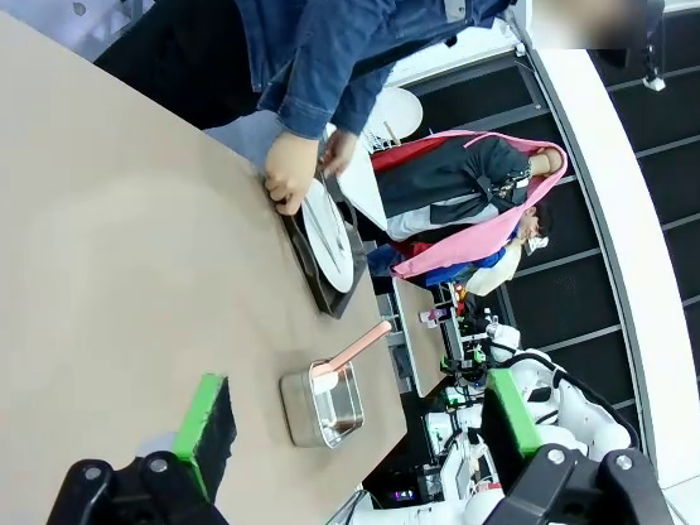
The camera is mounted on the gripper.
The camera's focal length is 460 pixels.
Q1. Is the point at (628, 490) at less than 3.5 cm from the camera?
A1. no

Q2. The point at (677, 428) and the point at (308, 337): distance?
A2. 483.6 cm

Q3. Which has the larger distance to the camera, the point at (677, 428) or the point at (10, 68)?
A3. the point at (677, 428)

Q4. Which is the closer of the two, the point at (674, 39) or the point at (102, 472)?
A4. the point at (102, 472)

